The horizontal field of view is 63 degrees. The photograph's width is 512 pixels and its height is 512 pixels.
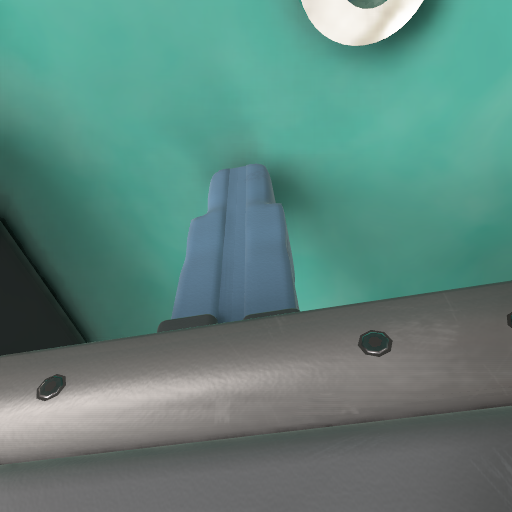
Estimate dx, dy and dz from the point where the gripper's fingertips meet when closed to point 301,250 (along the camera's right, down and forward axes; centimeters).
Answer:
(2.4, 2.1, 3.0)

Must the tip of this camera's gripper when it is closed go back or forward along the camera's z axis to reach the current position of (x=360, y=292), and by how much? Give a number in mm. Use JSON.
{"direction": "forward", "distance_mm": 46}

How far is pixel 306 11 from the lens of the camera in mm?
114

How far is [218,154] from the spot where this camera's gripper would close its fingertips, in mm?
17

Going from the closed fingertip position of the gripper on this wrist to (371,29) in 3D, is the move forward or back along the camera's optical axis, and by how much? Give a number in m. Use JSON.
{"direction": "back", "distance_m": 0.034}

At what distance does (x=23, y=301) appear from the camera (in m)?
0.16

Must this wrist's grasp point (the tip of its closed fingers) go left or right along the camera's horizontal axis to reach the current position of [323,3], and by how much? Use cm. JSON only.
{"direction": "right", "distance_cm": 2.3}

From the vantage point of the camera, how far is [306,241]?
178 millimetres

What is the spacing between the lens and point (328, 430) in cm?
5.2

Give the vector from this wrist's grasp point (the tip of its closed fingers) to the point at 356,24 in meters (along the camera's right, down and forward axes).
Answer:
(0.033, -0.041, -0.035)

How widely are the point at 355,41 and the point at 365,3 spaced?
13mm

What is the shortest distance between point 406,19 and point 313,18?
26 mm

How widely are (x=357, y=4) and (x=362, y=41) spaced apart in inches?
0.50

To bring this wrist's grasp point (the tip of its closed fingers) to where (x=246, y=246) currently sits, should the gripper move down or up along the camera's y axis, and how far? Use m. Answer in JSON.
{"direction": "down", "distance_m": 0.021}

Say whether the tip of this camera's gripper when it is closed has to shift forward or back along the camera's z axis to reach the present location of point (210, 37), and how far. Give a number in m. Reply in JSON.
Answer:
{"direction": "back", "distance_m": 0.023}

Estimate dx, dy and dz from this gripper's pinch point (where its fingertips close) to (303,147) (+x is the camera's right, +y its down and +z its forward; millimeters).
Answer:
(22, -16, 0)

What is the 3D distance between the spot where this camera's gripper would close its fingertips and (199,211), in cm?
2.6

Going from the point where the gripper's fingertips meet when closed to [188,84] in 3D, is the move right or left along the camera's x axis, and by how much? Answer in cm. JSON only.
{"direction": "left", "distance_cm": 1.8}

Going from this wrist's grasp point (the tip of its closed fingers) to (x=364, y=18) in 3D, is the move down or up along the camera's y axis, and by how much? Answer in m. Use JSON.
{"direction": "up", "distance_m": 0.042}

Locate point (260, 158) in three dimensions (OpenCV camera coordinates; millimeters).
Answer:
(2, -36, 154)
